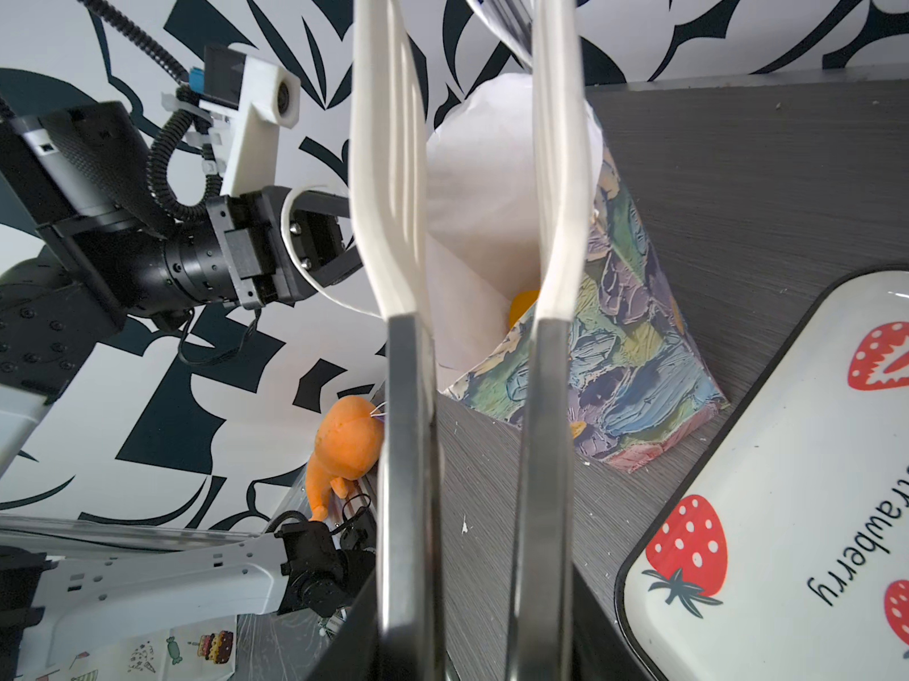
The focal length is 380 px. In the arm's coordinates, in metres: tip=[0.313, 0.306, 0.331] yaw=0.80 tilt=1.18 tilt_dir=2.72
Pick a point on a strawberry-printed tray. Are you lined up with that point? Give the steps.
Strawberry-printed tray: at (844, 549)
Going straight down, the gripper lands at: (727, 594)
Error right in the picture ≈ 0.081 m
Error up in the picture ≈ 0.023 m
Picture right, in the arm's axes = (cos(yaw), sin(yaw)) = (cos(0.80), sin(0.80)) = (0.697, 0.717)
Picture up, in the arm's axes = (-sin(yaw), cos(yaw)) = (-0.717, 0.697)
Move = error right × picture right + error up × picture up = 0.081 × (0.697, 0.717) + 0.023 × (-0.717, 0.697) = (0.040, 0.074) m
New position = tip + move = (0.313, 0.306) + (0.040, 0.074) = (0.353, 0.380) m
Distance to move = √(0.040² + 0.074²) = 0.084 m
Lined up (within 0.02 m)? 0.084 ≥ 0.02, so no
